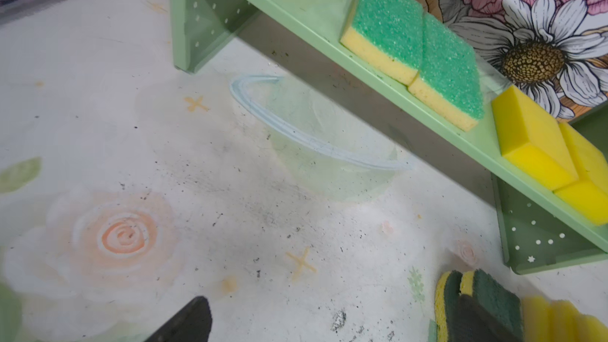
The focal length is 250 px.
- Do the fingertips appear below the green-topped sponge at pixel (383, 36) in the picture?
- Yes.
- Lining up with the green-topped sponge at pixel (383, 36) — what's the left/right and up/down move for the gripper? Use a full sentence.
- You point straight at the green-topped sponge at pixel (383, 36) after moving 4.1 cm to the right and 8.7 cm up.
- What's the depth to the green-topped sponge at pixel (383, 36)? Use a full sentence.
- The z-distance from the camera to the green-topped sponge at pixel (383, 36) is 19.3 cm.
